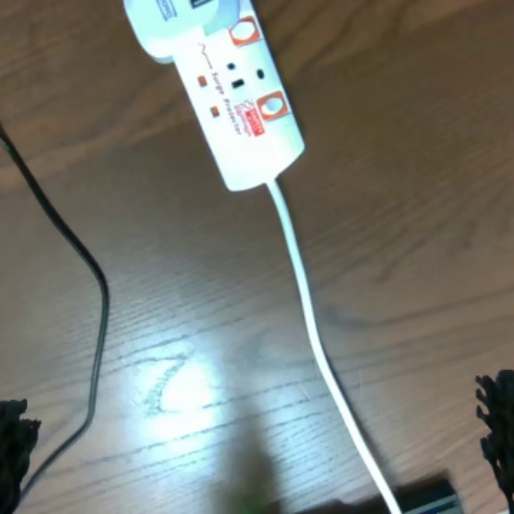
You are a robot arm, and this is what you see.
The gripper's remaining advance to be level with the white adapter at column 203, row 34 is 25.2 cm.
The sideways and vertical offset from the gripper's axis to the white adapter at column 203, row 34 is 2.4 cm to the left and 7.7 cm up.
